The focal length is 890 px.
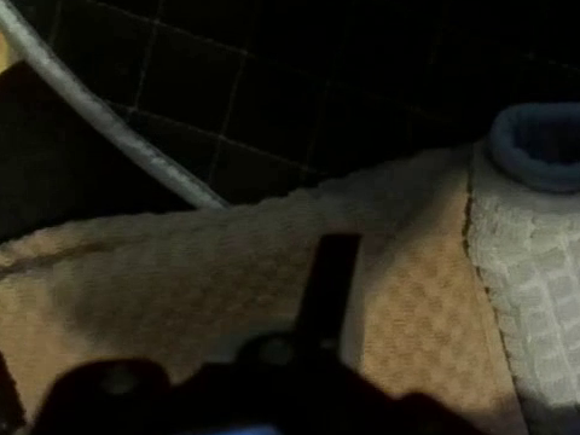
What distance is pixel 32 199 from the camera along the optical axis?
0.372 metres

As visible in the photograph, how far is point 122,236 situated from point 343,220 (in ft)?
0.282

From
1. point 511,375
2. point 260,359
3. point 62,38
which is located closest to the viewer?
point 260,359

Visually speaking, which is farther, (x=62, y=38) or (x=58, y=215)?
(x=58, y=215)

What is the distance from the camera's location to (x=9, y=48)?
0.379m

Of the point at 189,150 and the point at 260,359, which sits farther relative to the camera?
the point at 189,150

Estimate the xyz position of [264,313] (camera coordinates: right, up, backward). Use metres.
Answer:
(-0.009, -0.037, -0.353)

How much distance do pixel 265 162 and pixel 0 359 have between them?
0.460ft

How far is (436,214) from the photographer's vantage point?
0.341 meters

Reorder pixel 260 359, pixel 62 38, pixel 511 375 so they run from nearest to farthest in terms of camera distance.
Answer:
pixel 260 359 → pixel 62 38 → pixel 511 375

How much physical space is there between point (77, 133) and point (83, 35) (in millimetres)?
40

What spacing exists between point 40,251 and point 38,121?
0.051 m

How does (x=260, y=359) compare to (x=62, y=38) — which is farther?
(x=62, y=38)

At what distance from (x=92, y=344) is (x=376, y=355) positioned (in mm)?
112

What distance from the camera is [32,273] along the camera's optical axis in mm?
357

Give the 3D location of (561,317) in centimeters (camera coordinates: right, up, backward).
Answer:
(11.1, -4.1, -35.2)

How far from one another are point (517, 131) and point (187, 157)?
127mm

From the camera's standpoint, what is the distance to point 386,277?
0.353 metres

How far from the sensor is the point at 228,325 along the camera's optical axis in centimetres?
35.6

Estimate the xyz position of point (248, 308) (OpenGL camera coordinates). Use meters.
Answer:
(-0.015, -0.035, -0.352)

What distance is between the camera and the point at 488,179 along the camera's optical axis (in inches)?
12.90

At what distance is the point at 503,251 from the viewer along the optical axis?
34.2cm

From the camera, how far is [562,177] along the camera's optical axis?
0.316 meters
